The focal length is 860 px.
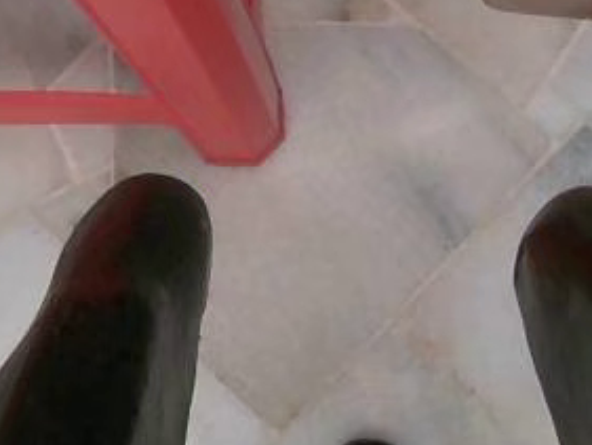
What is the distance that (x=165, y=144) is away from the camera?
681mm

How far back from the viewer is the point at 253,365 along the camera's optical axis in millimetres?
658

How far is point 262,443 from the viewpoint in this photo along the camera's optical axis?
65.1cm

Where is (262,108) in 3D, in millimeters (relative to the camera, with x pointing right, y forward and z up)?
(-23, 594, 78)

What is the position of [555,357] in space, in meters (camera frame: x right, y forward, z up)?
(0.029, 0.095, -0.015)

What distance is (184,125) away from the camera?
1.885 ft

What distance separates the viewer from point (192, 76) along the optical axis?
1.614 ft

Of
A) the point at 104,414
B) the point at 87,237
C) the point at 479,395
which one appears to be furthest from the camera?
the point at 479,395

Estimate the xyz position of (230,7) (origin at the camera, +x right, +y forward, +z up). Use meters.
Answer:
(-0.035, 0.466, 0.117)

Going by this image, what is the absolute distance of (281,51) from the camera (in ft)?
2.271

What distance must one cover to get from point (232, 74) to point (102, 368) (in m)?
0.463

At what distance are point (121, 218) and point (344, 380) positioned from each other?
0.575 meters

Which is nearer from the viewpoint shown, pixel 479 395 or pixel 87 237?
pixel 87 237

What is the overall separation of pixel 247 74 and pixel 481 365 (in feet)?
0.948

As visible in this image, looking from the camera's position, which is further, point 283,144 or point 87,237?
point 283,144

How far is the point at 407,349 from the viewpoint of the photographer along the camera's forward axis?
0.656 m

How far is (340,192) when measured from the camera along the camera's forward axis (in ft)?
2.212

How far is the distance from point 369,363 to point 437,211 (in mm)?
128

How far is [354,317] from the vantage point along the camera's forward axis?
0.660 metres

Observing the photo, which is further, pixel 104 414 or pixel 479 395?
pixel 479 395

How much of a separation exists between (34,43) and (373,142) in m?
0.286

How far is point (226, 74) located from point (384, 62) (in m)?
0.211

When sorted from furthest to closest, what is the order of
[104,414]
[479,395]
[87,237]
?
[479,395]
[87,237]
[104,414]
